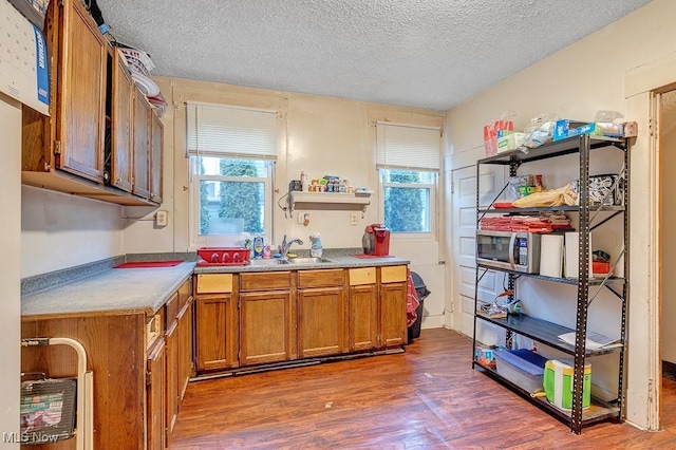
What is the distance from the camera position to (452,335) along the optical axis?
3650mm

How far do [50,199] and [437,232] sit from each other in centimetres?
340

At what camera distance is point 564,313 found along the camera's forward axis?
251 cm

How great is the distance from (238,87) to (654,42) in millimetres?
3029

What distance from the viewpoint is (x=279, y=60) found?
2.75 meters

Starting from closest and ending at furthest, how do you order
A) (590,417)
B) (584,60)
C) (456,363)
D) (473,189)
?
(590,417) < (584,60) < (456,363) < (473,189)

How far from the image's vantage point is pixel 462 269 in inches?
145

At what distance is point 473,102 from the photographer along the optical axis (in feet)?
11.5

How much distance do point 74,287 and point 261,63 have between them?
6.74 feet

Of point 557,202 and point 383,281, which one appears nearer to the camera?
point 557,202

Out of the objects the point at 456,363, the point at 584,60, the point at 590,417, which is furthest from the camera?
the point at 456,363

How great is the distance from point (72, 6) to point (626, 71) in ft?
9.54

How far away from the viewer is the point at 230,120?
3.23m

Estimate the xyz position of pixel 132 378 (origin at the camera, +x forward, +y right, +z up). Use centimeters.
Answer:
(137, -81, -61)

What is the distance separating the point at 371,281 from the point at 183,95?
237 cm

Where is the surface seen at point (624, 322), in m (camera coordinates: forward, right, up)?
(2.08, 1.72, -0.59)

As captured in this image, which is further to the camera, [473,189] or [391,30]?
[473,189]

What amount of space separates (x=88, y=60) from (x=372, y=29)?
5.34 ft

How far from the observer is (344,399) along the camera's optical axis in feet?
7.67

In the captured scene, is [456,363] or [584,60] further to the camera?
[456,363]

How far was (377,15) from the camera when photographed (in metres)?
2.13

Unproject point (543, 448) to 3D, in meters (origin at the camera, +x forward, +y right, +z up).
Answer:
(1.82, 1.08, -1.17)

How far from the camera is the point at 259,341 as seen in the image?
2.77 metres
